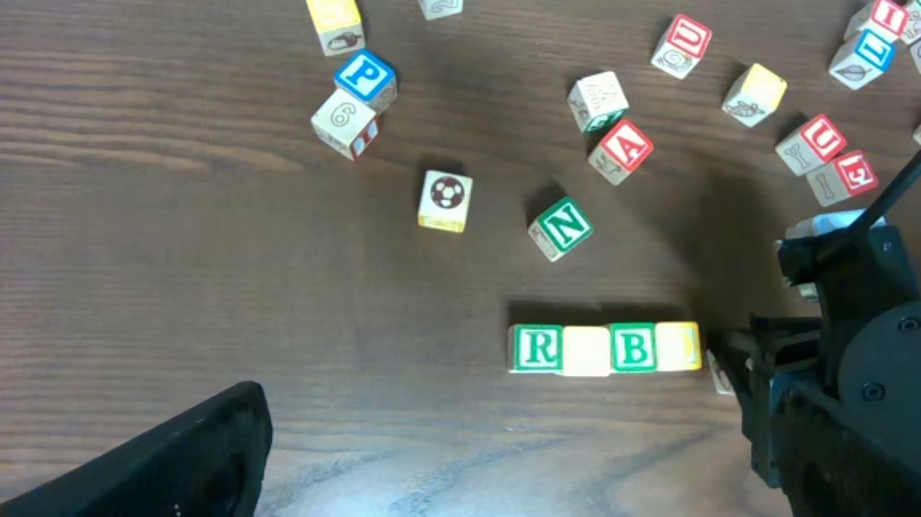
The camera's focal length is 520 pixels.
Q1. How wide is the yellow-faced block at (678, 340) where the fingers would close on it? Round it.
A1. 1 inch.

